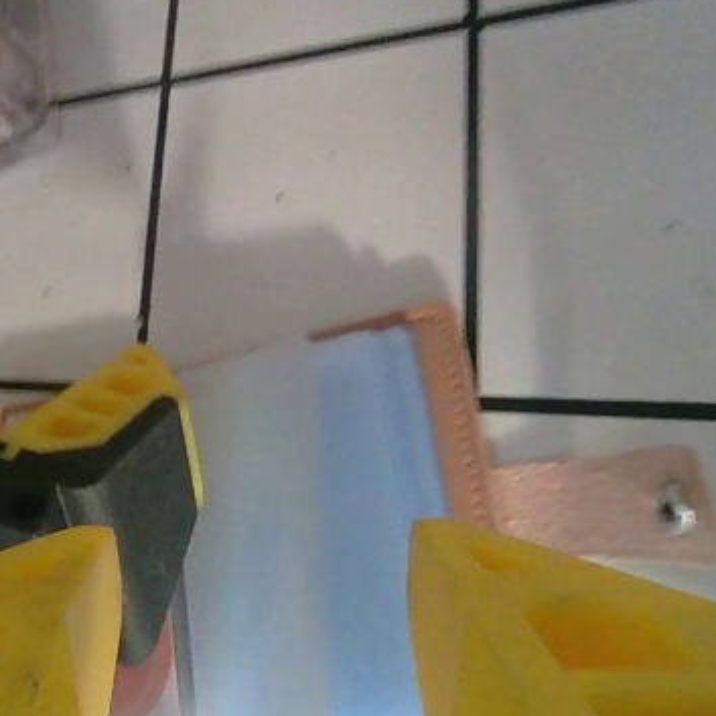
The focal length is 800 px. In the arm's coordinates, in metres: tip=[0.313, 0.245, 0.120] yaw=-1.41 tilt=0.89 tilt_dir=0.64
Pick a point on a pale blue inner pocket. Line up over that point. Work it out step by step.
Pale blue inner pocket: at (333, 508)
Where the gripper would land: (497, 539)
Offset right in the image ≈ -0.037 m
Offset up in the image ≈ 0.008 m
Image right, in the arm's axes = (cos(yaw), sin(yaw)) = (cos(-1.41), sin(-1.41)) = (0.160, -0.987)
Image up, in the arm's axes = (-sin(yaw), cos(yaw)) = (0.987, 0.160)
Move = offset right * image right + offset up * image up = -0.037 * (0.160, -0.987) + 0.008 * (0.987, 0.160) = (0.002, 0.038) m
Target = tip + move = (0.313, 0.245) + (0.002, 0.038) = (0.315, 0.283) m
Length of the move = sqrt(0.002^2 + 0.038^2) = 0.038 m
Lined up already (within 0.02 m)? 0.038 >= 0.02, so no
